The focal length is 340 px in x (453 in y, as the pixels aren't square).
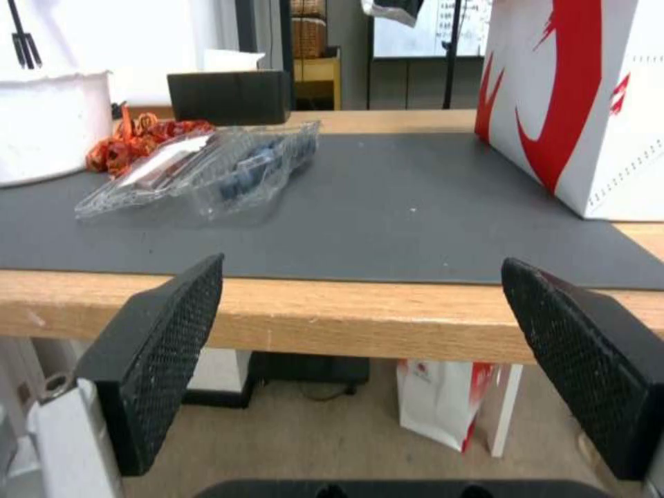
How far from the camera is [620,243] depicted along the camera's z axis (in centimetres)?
25.3

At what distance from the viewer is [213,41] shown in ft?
2.912

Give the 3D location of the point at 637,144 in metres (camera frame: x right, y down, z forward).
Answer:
(0.236, -0.062, 0.260)

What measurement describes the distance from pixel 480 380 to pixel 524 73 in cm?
77.8

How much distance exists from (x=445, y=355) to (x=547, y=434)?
113.7 centimetres

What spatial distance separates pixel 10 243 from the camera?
0.289 meters

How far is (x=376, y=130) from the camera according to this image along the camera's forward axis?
2.038 ft

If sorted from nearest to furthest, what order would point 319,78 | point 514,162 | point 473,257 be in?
point 473,257
point 514,162
point 319,78

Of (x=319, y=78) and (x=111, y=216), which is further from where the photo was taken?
(x=319, y=78)

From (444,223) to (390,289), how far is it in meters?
0.100

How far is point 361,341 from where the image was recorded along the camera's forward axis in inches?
8.01

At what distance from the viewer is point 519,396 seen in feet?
3.857

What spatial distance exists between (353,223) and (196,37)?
72.3 cm

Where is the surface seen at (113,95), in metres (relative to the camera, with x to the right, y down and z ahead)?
(-0.554, -0.291, 0.840)

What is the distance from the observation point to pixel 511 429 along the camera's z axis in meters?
1.081

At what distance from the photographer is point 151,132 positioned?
519mm

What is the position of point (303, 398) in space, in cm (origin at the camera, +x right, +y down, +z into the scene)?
(-10.8, 39.7, 120.0)

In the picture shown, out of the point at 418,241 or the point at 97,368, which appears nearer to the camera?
the point at 97,368

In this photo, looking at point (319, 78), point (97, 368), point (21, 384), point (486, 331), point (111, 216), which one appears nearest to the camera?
point (97, 368)

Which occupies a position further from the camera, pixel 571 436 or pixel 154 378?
pixel 571 436

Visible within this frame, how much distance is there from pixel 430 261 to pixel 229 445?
1030mm

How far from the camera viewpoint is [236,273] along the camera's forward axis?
0.238 metres

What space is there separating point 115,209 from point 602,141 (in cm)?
43.4
